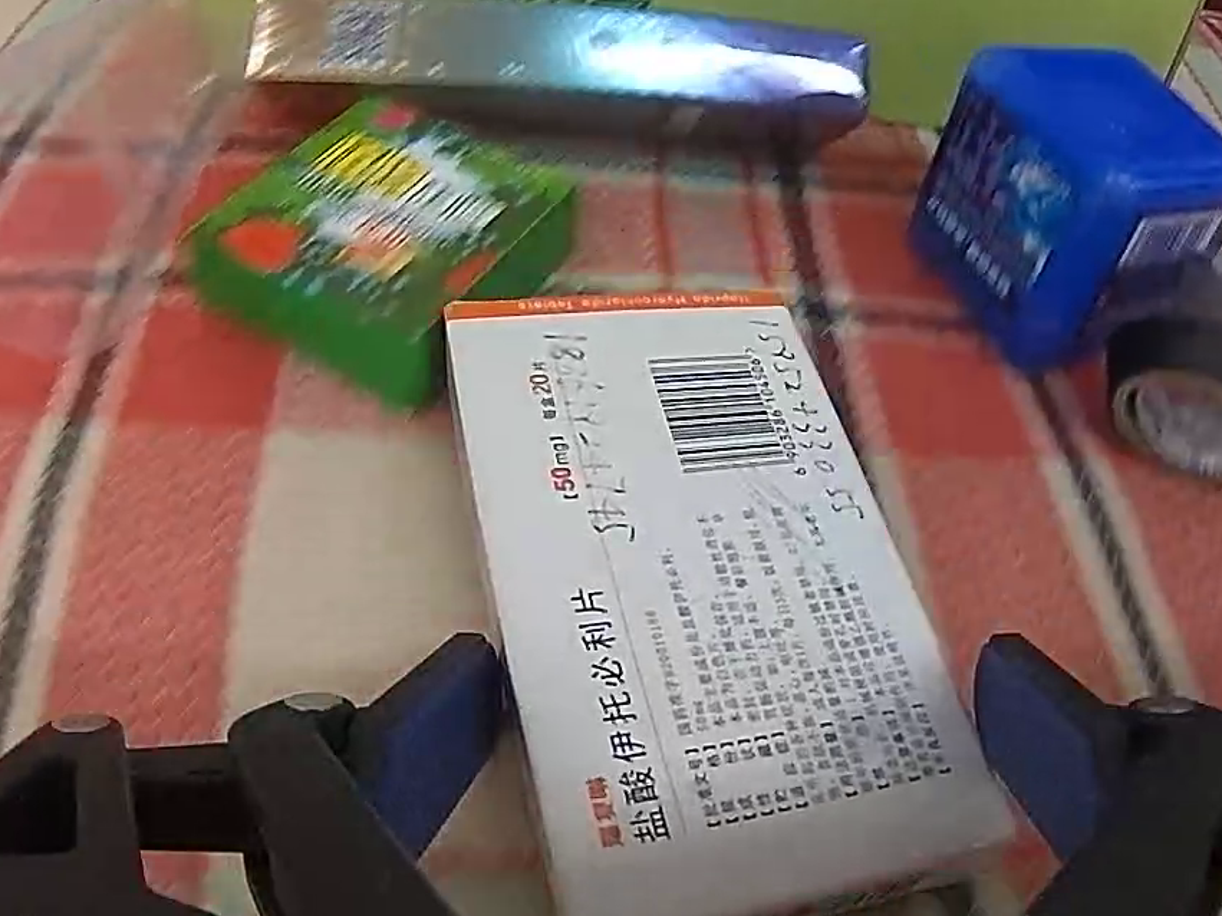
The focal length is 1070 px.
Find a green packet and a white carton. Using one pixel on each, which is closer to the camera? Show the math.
Green packet: at (394, 216), depth ≈ 20.2 cm
White carton: at (745, 728), depth ≈ 13.7 cm
Comparison: 13.7 < 20.2
Answer: white carton
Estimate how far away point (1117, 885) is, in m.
0.07
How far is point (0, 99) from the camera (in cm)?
23.6
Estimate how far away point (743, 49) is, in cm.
23.7
